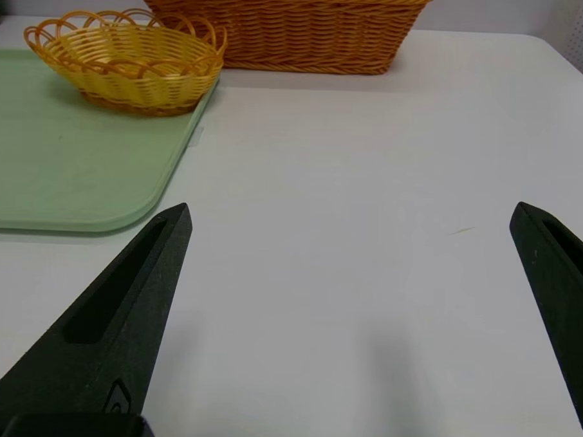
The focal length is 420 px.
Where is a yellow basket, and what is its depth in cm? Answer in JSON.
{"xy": [117, 52], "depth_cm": 40.8}
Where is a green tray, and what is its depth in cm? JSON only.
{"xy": [28, 159], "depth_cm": 31.1}
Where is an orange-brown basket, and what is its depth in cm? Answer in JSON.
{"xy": [302, 36], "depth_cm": 41.0}
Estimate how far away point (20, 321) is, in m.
0.210
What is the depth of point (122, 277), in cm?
8.8
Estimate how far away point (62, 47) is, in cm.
38.5
